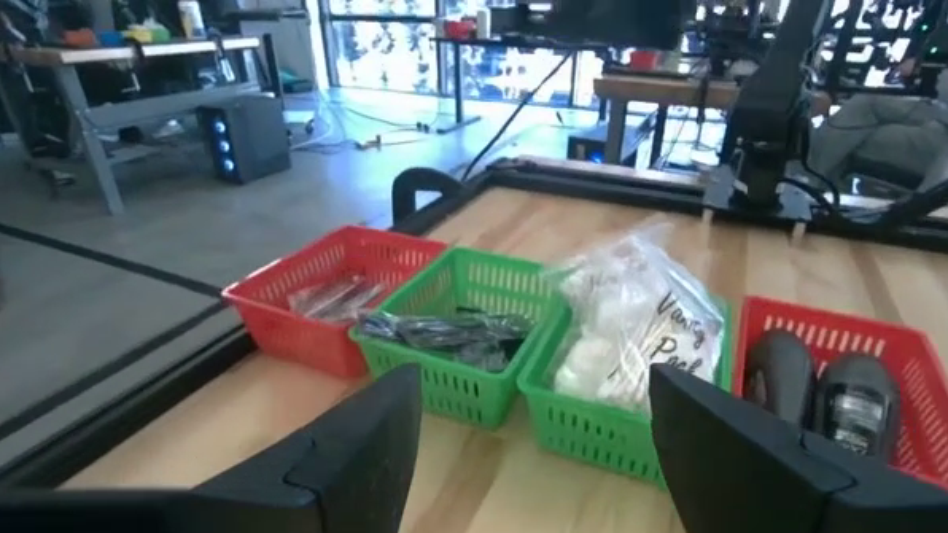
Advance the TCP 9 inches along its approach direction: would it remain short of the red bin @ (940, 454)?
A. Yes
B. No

B

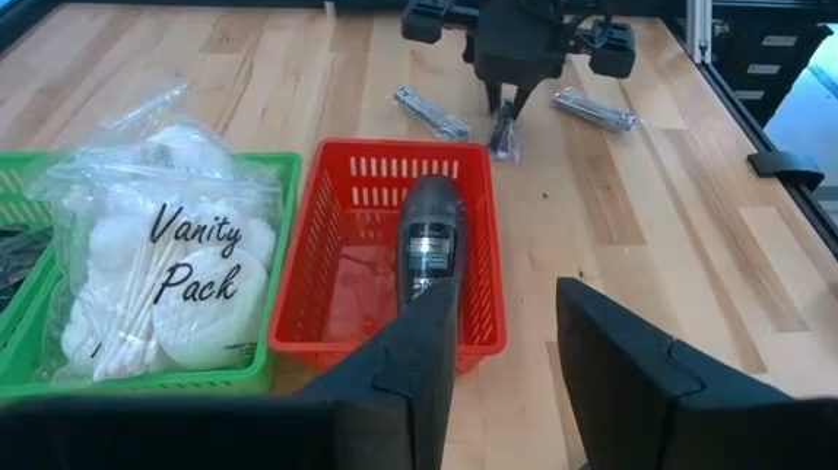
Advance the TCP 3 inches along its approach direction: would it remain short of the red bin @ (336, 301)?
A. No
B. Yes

B

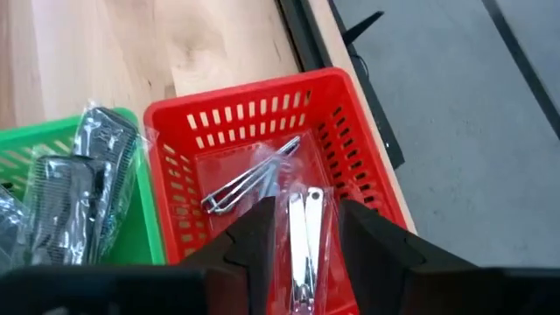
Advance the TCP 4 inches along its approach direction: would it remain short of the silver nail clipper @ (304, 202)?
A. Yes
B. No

B

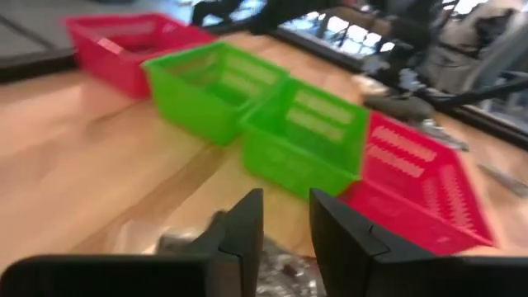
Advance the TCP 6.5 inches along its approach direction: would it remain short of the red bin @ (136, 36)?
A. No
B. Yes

B

